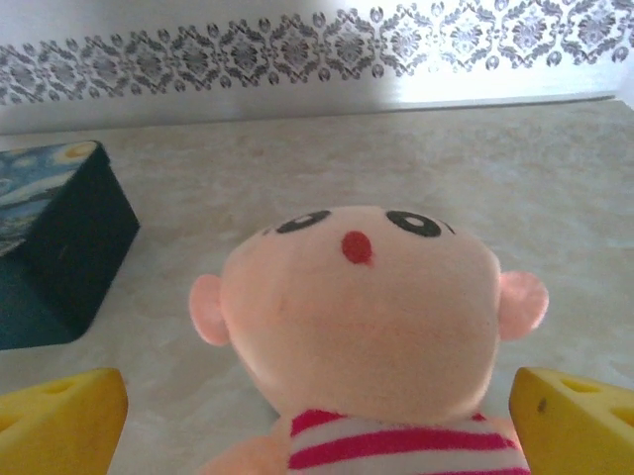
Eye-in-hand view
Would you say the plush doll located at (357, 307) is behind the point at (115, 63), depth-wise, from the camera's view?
Nope
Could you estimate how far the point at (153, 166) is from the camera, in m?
0.405 m
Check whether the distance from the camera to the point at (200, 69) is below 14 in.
Nope
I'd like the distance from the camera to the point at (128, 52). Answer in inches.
17.9 in
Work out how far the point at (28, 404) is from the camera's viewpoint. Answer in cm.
7.2 cm
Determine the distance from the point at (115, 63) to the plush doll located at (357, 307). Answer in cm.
48.7 cm
